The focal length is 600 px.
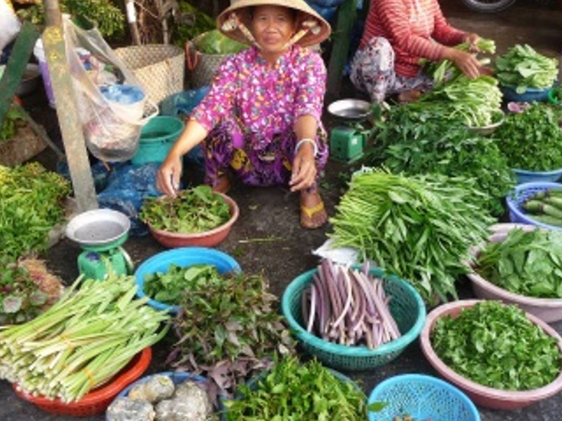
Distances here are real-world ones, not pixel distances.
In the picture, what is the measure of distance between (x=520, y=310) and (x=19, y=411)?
2193 mm

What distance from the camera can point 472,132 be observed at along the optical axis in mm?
3746

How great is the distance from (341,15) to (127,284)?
11.0 ft

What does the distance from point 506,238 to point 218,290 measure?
1.57 m

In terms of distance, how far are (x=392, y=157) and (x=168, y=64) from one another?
193 centimetres

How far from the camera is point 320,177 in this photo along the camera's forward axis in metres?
3.91

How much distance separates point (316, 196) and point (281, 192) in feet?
1.44

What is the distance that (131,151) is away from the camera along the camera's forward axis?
147 inches

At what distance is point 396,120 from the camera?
3.90 metres

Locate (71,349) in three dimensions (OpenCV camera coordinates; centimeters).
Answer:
(-81, 54, 231)

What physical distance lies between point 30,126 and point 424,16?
2.98 m

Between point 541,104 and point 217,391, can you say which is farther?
point 541,104

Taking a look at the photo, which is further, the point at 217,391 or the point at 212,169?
the point at 212,169

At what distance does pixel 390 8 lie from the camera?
4.39 metres

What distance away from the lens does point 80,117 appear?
11.6 ft

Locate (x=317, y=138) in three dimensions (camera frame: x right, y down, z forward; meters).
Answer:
(0.21, -0.42, 3.49)

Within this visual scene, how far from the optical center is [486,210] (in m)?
3.42

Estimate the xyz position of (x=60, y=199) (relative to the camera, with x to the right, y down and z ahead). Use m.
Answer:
(-1.31, -0.07, 3.54)

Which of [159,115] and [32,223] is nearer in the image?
[32,223]

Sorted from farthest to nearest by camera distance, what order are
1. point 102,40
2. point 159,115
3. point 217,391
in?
1. point 159,115
2. point 102,40
3. point 217,391

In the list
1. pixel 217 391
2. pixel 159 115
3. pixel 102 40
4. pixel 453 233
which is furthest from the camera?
pixel 159 115

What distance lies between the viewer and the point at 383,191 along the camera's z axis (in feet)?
10.2

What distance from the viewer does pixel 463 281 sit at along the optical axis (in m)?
3.15
